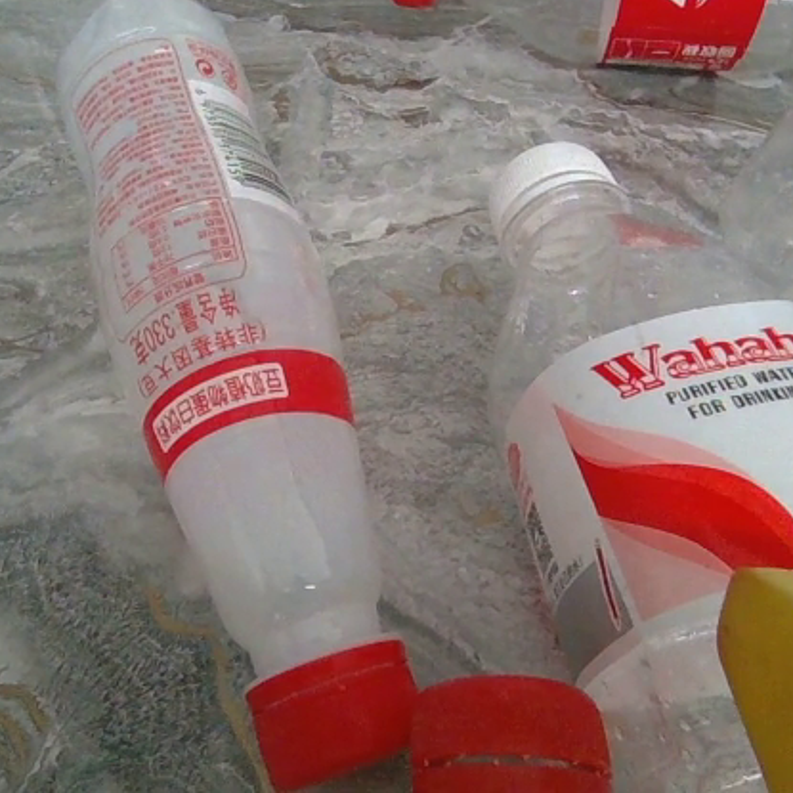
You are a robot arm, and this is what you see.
Give the distance from the end effector fingertips to the Wahaha bottle.
Options: 3.9cm | 14.3cm | 9.3cm | 6.0cm
6.0cm
Give the distance from the end effector fingertips to the red cap.
Options: 7.9cm | 13.0cm | 4.8cm
4.8cm
